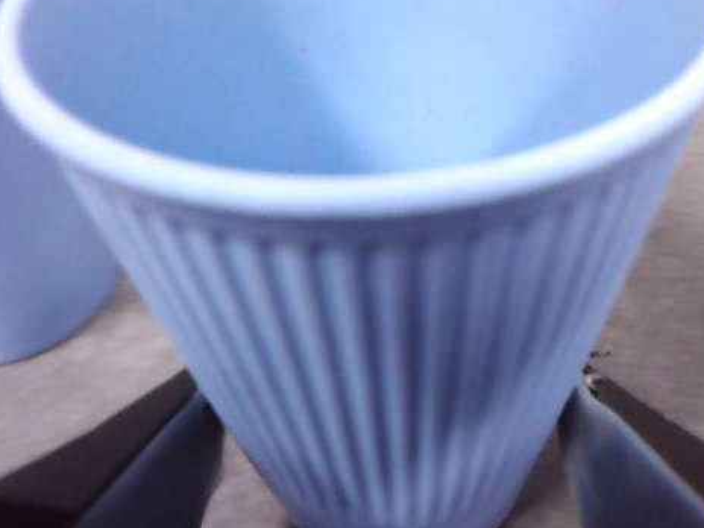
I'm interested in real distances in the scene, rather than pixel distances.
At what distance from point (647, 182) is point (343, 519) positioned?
73mm

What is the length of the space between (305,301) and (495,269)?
1.7 centimetres

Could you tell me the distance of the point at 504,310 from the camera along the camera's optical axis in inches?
2.49

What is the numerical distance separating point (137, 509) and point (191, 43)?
0.210ft

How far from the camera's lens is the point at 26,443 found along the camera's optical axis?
0.171m

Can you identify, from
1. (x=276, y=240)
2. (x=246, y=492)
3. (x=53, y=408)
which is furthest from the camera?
(x=53, y=408)

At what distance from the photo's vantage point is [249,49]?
10.5cm

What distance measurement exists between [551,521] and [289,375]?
0.293 feet

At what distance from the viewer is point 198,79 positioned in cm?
10.1

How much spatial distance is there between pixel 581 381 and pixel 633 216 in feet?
0.207

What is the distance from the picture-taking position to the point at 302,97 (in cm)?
11.4

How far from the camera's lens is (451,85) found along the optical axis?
0.364 ft

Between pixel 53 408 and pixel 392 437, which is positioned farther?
pixel 53 408

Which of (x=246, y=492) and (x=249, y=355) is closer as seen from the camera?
(x=249, y=355)

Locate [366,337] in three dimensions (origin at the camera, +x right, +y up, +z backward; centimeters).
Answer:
(0.1, -0.7, -6.4)

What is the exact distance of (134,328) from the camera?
0.629ft

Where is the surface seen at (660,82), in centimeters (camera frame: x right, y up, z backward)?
(3.4, 2.0, -7.3)

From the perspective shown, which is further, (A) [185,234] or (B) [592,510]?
(B) [592,510]

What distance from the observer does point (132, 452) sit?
0.305 feet

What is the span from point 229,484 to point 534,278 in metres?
0.114

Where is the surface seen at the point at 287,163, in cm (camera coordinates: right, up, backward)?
(-1.1, 1.7, -11.8)

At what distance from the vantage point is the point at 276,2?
104mm

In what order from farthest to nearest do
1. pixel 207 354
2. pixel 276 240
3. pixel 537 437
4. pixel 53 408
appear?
1. pixel 53 408
2. pixel 537 437
3. pixel 207 354
4. pixel 276 240
